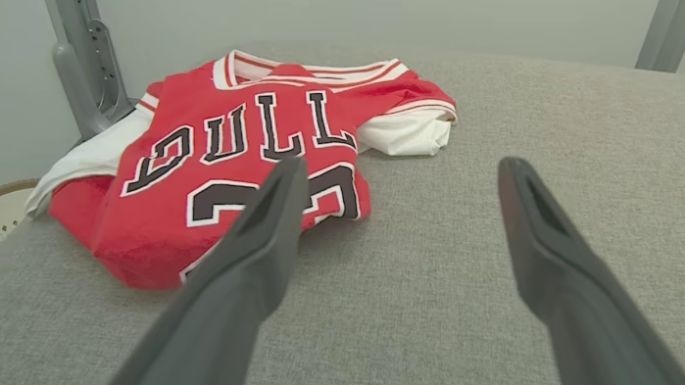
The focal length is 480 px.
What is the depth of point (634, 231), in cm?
29.3
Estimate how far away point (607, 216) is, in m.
0.303
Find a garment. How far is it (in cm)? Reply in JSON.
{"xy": [149, 187], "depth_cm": 23.7}
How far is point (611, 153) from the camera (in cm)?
35.8
